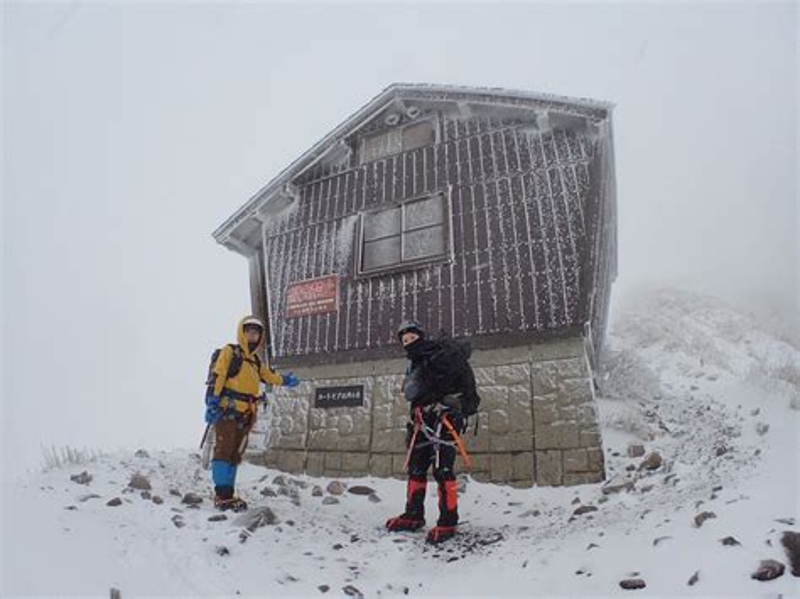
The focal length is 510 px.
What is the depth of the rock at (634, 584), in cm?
332.0
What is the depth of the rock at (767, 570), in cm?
290.7
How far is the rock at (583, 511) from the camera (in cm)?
558.6
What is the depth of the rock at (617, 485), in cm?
610.9
